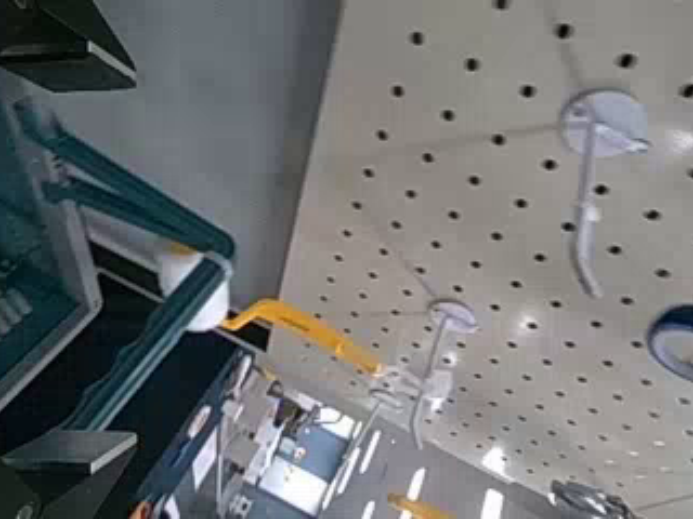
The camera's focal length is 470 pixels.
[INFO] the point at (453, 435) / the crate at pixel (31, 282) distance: 40 centimetres.
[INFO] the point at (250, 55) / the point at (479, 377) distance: 30 centimetres.
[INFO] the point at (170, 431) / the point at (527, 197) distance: 147 centimetres.
